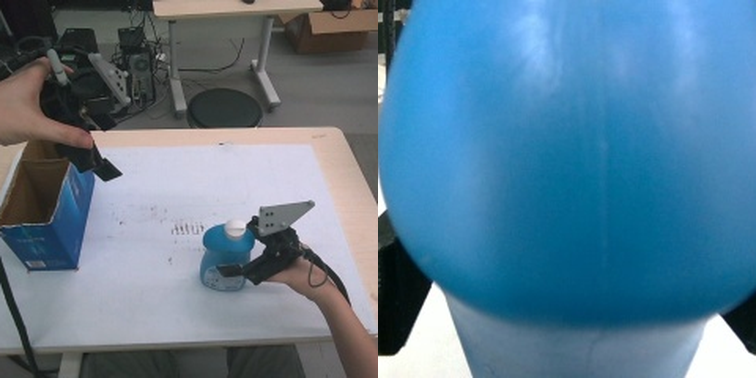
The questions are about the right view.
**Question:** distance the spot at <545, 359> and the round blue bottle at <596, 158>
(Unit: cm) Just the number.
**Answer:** 4.2

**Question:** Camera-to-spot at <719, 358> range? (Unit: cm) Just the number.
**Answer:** 17.6

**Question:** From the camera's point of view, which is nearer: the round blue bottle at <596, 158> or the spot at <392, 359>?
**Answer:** round blue bottle at <596, 158>

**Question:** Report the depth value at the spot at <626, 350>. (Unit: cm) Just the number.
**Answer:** 6.2

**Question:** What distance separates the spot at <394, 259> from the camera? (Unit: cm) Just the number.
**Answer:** 7.1

